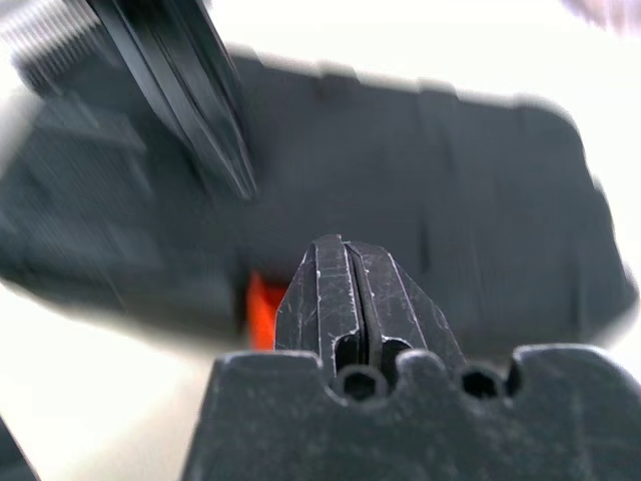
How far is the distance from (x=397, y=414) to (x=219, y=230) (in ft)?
0.403

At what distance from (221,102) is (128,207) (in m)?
0.058

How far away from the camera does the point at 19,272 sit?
15.7 centimetres

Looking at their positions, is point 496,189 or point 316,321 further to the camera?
point 496,189

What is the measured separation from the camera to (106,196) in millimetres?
157

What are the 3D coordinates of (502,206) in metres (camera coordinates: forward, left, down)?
(0.201, -0.095, -0.016)

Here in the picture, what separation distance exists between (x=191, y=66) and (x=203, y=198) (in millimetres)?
51

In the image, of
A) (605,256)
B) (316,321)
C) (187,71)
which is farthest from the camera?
(605,256)

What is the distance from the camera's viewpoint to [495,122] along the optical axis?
9.48 inches

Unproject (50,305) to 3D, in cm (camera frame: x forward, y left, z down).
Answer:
(15.9, 10.7, 2.7)

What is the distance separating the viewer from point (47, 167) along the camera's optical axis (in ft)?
0.521

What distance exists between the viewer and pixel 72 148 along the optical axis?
0.525 ft

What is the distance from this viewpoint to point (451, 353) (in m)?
0.061

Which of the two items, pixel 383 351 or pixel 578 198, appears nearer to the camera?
pixel 383 351

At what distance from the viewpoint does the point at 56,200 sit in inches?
6.11

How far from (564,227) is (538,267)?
1.26 inches

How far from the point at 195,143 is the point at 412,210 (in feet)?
0.330

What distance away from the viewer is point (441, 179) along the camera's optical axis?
0.201m

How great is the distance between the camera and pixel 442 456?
4.4cm

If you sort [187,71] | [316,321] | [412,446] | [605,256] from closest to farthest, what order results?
1. [412,446]
2. [316,321]
3. [187,71]
4. [605,256]

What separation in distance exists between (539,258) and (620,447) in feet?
0.534

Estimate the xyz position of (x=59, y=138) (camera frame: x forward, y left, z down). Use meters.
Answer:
(0.162, 0.105, -0.041)

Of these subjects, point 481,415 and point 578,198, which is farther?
point 578,198
